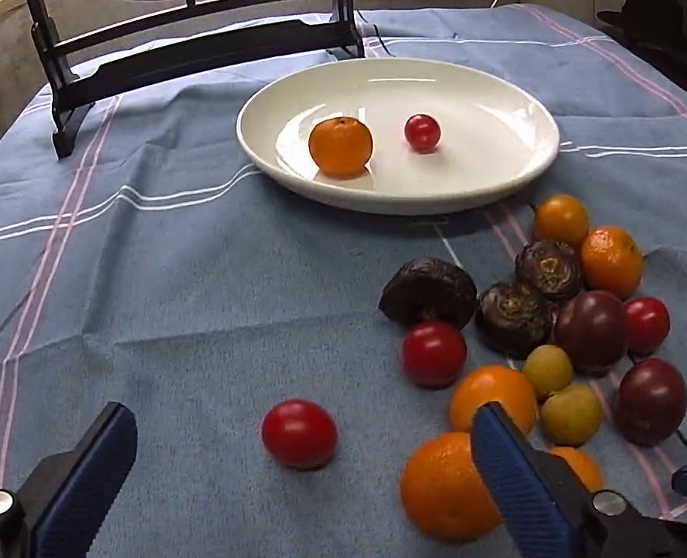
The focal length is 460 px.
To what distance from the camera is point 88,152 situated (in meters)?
0.400

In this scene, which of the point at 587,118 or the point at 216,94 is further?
the point at 216,94

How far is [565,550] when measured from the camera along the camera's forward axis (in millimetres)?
63

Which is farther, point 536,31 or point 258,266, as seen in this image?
point 536,31

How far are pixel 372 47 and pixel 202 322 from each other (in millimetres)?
473

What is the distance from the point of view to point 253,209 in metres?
0.304

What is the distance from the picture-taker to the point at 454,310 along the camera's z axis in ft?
0.701

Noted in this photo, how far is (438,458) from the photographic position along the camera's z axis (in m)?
0.152

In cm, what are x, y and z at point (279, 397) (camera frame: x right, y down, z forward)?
(-3.0, 5.6, 21.1)

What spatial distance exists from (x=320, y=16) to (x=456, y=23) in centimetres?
21.5

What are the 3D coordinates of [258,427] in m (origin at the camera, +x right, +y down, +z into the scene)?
(-0.038, 0.068, 0.201)

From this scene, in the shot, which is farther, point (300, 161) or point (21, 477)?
point (300, 161)

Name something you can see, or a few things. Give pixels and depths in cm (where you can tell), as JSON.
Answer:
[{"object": "lone red tomato", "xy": [300, 432], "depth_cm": 17.6}, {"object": "white plate", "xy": [505, 168]}]

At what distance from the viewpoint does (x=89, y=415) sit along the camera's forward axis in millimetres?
199

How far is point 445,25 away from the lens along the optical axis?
2.037ft

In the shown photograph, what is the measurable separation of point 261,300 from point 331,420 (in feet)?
0.303

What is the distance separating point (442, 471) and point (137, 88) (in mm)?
500

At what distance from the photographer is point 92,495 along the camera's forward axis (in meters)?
0.078
